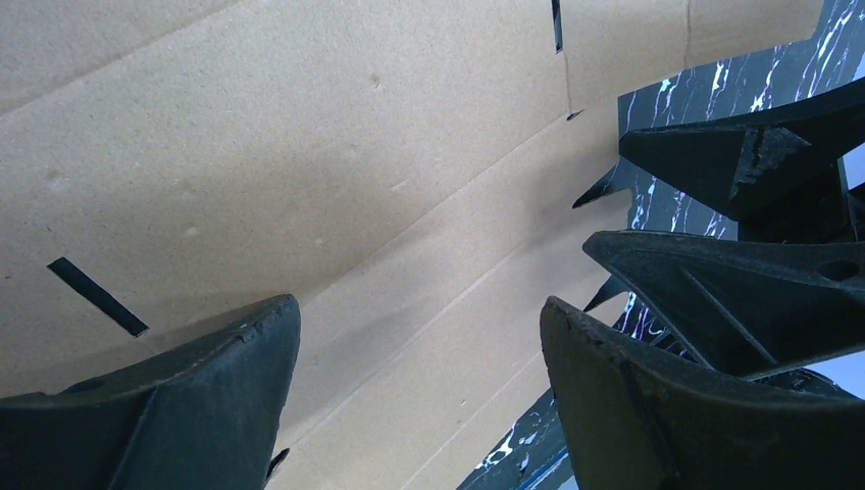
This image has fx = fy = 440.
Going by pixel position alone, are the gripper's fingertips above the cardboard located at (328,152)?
No
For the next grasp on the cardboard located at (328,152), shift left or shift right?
Left
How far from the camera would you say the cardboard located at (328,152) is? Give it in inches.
5.4 inches
